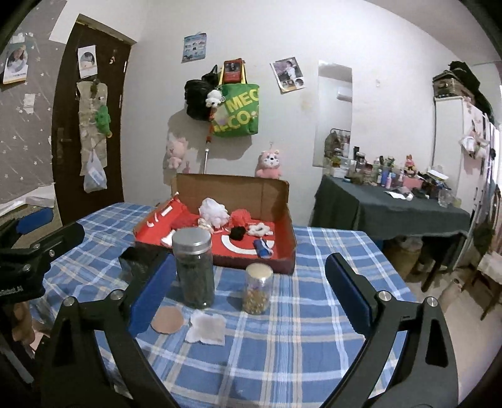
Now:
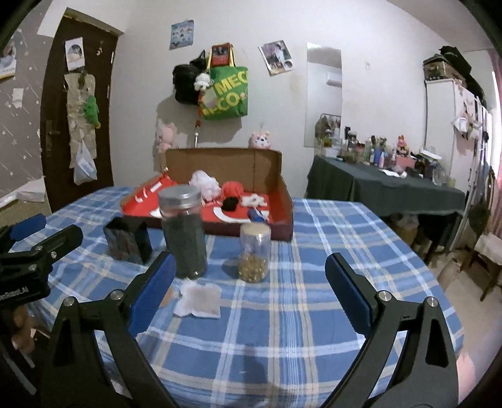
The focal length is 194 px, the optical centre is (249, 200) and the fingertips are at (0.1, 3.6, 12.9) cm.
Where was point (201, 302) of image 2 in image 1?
[208, 331]
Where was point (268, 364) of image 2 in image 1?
[261, 386]
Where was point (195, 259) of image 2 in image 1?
[204, 293]
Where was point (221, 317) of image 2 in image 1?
[225, 345]
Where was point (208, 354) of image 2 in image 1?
[212, 374]
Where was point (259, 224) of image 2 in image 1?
[263, 264]
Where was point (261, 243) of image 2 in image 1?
[264, 285]
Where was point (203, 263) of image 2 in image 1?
[211, 295]
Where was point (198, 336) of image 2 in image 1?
[205, 359]
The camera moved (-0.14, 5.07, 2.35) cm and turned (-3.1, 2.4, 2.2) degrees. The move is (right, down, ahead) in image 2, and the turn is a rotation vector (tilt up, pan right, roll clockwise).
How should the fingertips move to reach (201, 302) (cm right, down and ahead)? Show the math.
Same point in image 1: (208, 331)
Lens distortion: too large to triangulate
Depth by eye: about 21.0 cm
Right of the camera: about -6.0 cm
Down from the camera: about 12.6 cm
From the fingertips = (right, down, depth) - fingertips = (-6.0, 12.6, 21.0) - (0.1, 3.6, 12.9) = (-6.1, 9.0, 8.1) cm
Between the fingers? no
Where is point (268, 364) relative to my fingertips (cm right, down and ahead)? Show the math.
Same point in image 1: (261, 386)
Lens distortion: too large to triangulate
Depth by eye: about 13.9 cm
Right of the camera: about 1.8 cm
Down from the camera: about 16.2 cm
From the fingertips = (right, down, depth) - fingertips = (1.8, 16.2, 13.9) - (0.1, 3.6, 12.9) = (1.7, 12.6, 1.0) cm
Between the fingers? no
